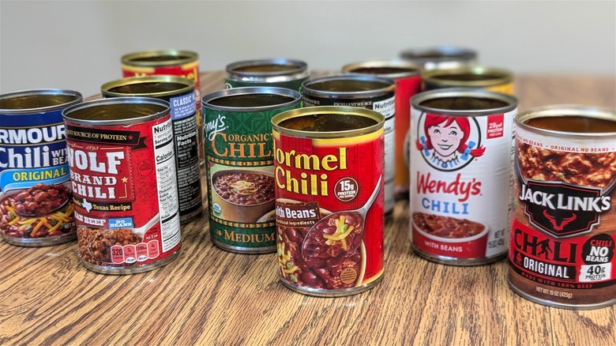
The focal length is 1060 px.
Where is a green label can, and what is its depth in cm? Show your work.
Pixel: (242, 166)
Opposite edges: (239, 251), (246, 88)
Size in pixels = √((246 − 239)² + (251 − 88)²) = 163 px
Real size ≈ 11.9 cm
Distance = focal length × real size / size in pixels = 1060 × 11.9 / 163 = 77.4 cm
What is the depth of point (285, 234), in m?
0.722
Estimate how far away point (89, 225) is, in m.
0.749
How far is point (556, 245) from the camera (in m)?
0.691
